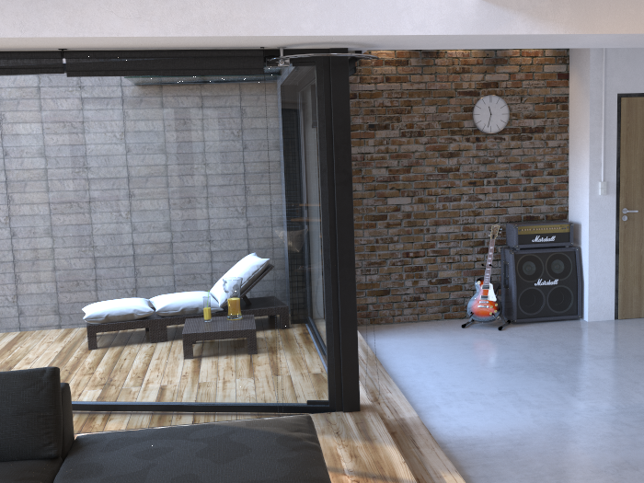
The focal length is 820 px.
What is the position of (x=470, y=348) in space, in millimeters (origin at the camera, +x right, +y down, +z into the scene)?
(1255, 902, 6807)

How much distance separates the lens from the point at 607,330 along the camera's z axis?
23.6 feet

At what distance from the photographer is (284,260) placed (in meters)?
4.69

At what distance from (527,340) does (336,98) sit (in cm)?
343

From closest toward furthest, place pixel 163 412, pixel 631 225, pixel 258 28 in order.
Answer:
pixel 258 28
pixel 163 412
pixel 631 225

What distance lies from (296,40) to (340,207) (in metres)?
0.96

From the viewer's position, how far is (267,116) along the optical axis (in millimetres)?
4614

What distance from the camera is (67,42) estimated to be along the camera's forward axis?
4017mm

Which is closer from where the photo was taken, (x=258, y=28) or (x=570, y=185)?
(x=258, y=28)

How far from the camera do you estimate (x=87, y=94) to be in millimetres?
4787

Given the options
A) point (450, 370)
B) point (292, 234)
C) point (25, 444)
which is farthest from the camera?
point (450, 370)

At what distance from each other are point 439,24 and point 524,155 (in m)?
4.07

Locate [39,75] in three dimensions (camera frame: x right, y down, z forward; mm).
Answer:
(-1615, -947, 4830)

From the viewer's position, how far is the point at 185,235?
478 centimetres

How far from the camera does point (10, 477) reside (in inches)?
119

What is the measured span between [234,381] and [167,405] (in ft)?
1.42

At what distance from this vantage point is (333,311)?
4.64m

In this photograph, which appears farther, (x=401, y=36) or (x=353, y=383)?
(x=353, y=383)

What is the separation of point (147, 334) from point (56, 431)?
166 cm

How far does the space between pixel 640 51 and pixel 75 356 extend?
555cm

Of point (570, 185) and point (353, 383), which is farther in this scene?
point (570, 185)

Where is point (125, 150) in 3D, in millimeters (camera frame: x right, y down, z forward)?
(-1122, -521, 4788)

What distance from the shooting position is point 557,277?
762 centimetres
